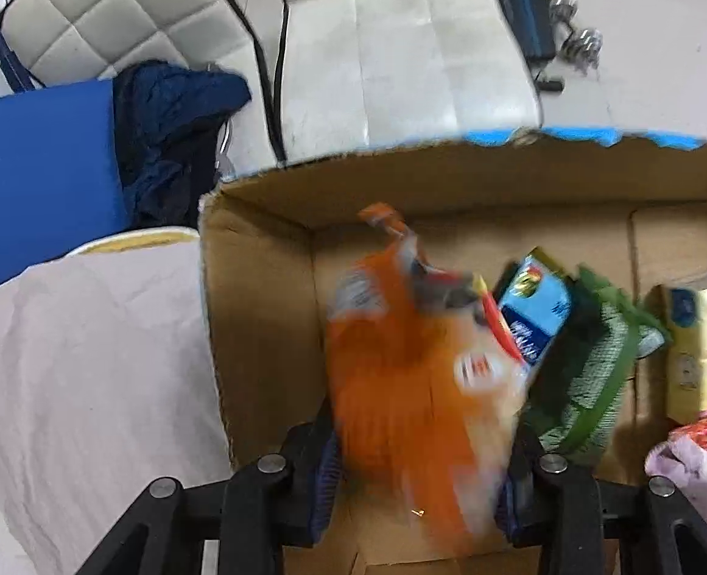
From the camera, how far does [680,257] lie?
162mm

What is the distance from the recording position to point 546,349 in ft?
0.586

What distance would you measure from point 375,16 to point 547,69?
23.24 inches

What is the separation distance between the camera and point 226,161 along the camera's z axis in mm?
532

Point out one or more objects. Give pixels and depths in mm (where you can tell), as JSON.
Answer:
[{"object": "open cardboard box", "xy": [259, 307], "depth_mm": 138}, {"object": "towel", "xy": [691, 471]}, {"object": "white-covered table", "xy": [88, 398]}, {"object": "blue mat", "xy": [9, 185]}, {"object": "orange snack bag", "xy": [405, 380], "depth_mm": 87}]

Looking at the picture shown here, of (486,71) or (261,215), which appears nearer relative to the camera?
(261,215)

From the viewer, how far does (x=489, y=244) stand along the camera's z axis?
0.185 m

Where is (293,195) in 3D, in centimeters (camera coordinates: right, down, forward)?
(-2.1, -3.2, 12.9)

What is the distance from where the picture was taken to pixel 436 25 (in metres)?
0.489

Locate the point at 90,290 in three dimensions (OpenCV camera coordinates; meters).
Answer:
(-0.206, 0.002, 0.238)

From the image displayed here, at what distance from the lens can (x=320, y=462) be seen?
0.082 m

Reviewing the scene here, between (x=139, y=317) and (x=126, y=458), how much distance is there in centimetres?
11.5

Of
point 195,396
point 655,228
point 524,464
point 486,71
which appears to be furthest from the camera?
point 486,71

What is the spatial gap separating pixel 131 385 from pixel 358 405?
0.216 m

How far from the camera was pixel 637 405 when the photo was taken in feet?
0.556

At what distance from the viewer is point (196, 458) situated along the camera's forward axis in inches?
8.64

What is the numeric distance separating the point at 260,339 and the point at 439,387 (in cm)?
7.6

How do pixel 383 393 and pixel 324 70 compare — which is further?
pixel 324 70
